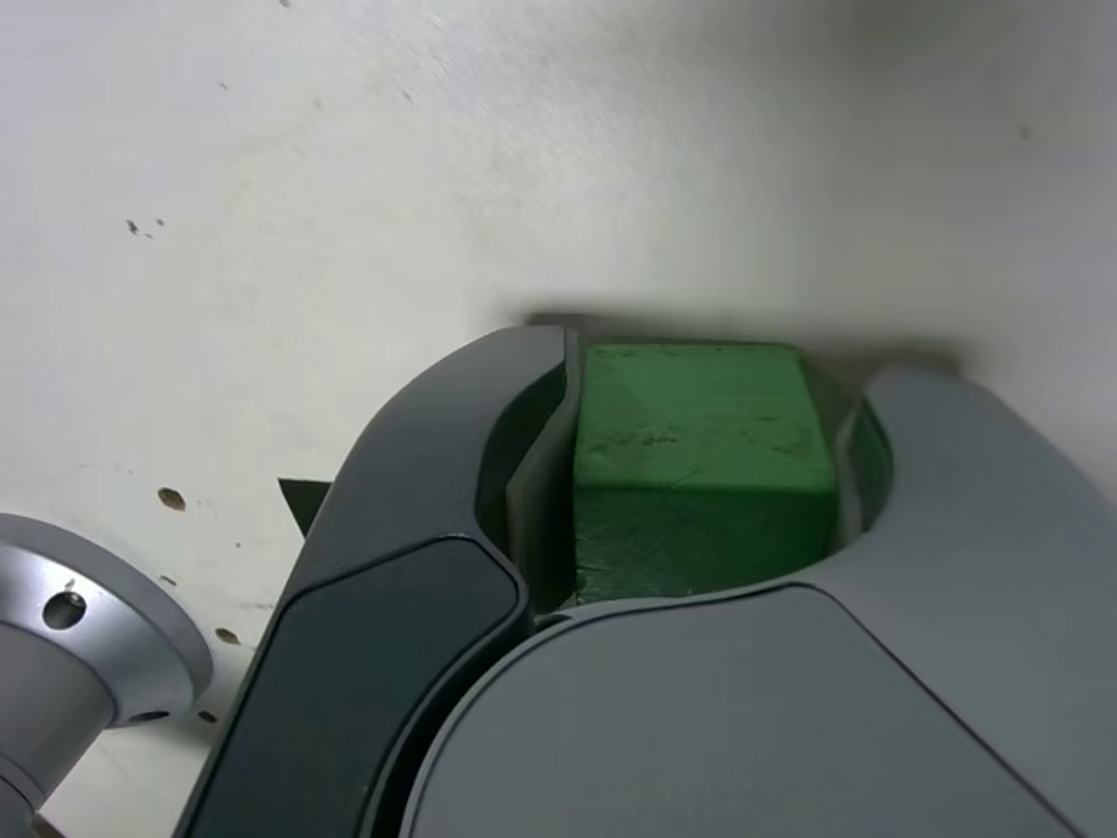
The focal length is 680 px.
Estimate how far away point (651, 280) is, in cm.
12.3
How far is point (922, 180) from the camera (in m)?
0.10
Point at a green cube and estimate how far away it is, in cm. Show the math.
Location: (702, 465)
Edges: (573, 473), (835, 473)
Size in the image = 835 - 573 = 262 px
Actual size: about 3.7 cm
Distance = focal length * actual size / size in the image = 680 * 3.7 / 262 = 9.6 cm
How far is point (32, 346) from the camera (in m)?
0.17
